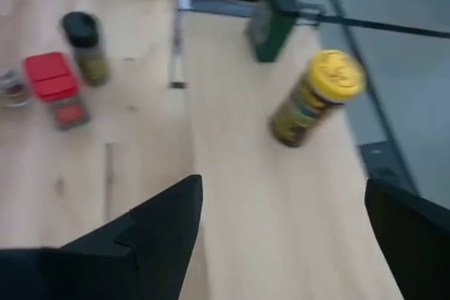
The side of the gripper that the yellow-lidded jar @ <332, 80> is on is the right.
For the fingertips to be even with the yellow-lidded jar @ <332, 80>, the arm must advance 14.5 centimetres.
